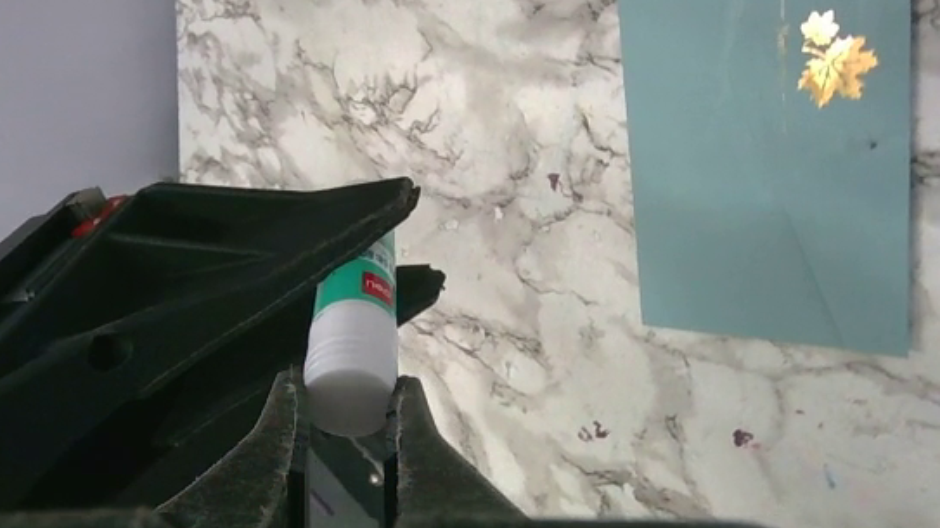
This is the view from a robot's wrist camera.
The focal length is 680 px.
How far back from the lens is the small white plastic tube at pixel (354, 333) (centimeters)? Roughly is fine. That's 14 cm.
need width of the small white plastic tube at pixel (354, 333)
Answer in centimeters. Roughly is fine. Maybe 2 cm.
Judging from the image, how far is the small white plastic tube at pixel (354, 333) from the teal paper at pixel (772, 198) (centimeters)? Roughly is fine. Best guess: 21 cm.
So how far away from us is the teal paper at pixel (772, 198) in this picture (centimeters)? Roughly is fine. It's roughly 27 cm from the lens.
